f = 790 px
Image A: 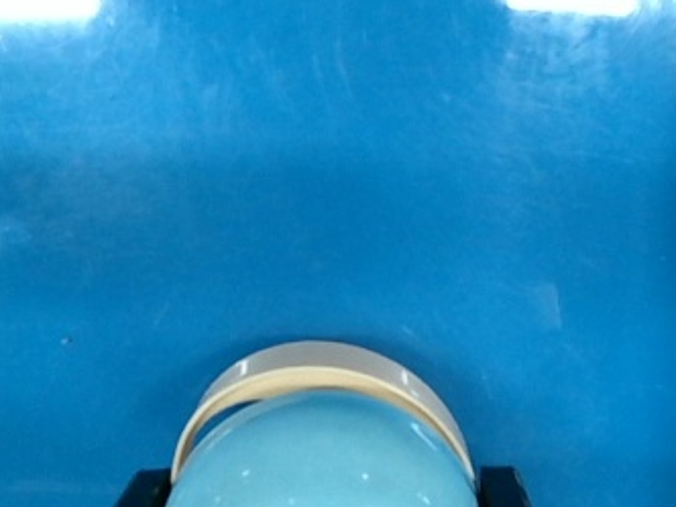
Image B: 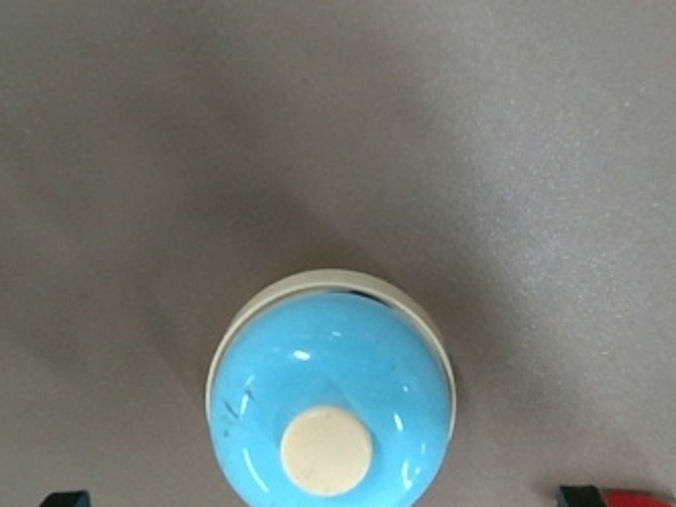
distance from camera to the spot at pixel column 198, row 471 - 21.7 cm.
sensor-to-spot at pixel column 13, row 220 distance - 20.6 cm.
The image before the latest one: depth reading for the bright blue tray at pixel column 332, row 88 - 15.7 cm.
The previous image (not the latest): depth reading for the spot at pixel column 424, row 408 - 14.4 cm.
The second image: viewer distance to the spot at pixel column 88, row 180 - 20.3 cm.
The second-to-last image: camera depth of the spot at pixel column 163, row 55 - 15.8 cm.
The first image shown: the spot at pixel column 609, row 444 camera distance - 16.6 cm.
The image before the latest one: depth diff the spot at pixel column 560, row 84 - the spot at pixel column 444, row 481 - 2.3 cm.
